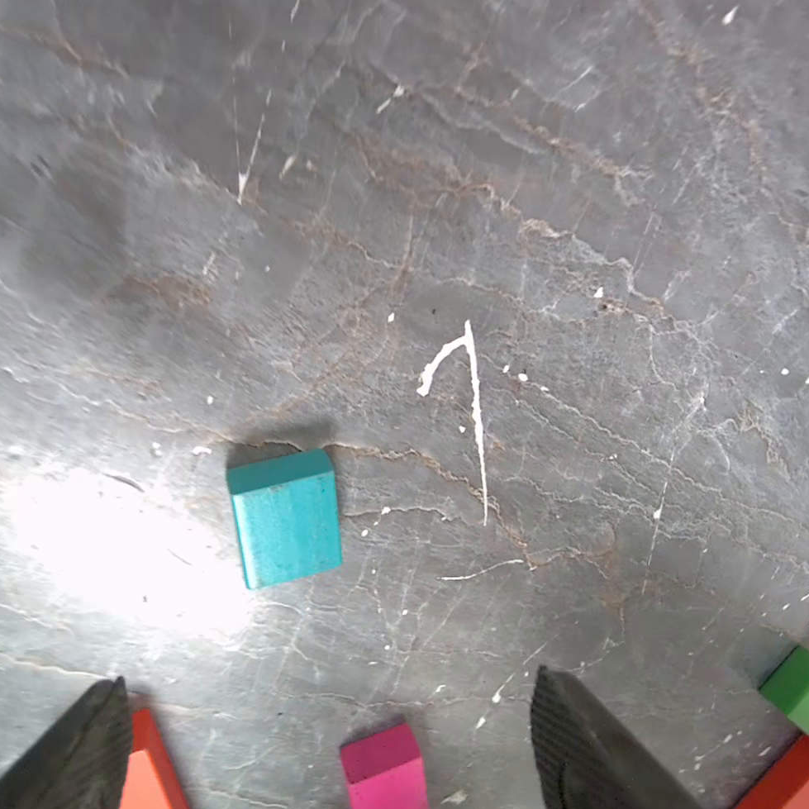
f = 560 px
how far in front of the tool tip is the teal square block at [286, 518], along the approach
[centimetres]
Approx. 6.2 cm.
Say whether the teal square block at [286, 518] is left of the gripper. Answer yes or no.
yes
